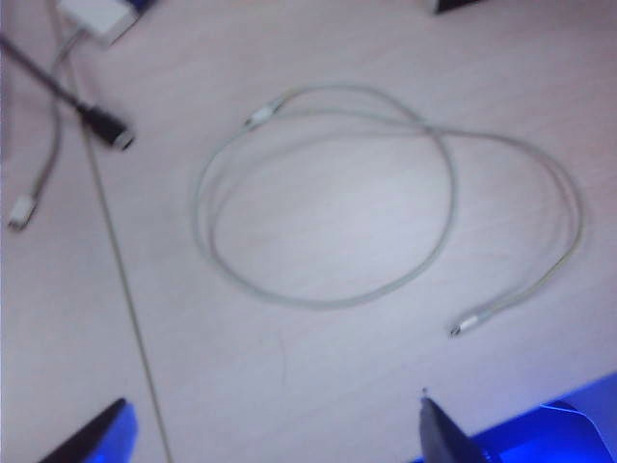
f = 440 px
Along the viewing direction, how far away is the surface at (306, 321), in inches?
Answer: About 12.4 in.
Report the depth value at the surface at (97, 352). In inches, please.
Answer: About 12.3 in.
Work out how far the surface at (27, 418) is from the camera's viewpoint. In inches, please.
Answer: About 11.8 in.
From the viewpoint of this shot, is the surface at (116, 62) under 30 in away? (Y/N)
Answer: Y.
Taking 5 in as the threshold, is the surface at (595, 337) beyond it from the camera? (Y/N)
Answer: Y.
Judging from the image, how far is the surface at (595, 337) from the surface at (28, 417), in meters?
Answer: About 0.395 m.
